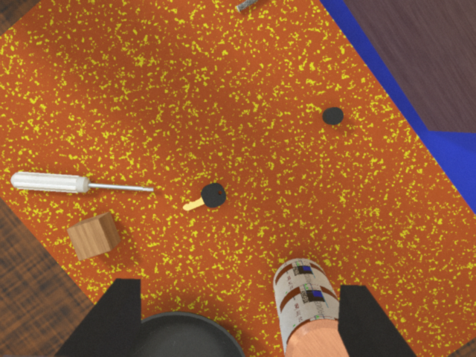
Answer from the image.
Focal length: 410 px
Q: What translation, sideways and vertical only, points the jaws at the cap @ x=332, y=116? A rough figure will do.
A: 81 mm to the right and 71 mm up
Q: fingers -> the screwdriver @ x=64, y=183: lateral, vertical, depth? A rough figure will do.
A: 168 mm to the left, 9 mm up and 233 mm forward
Q: How much should the hand move up or down, in its own frame, to line up with the spot at pixel x=53, y=13? A rough figure will do.
A: 166 mm up
Q: On the wrist camera, does the arm need to shift up or down to be pointed dead at the can @ x=307, y=311?
A: down
Q: Which direction and how far sideways to align the fingertips with the block @ x=94, y=236? A rough figure will do.
A: 136 mm to the left
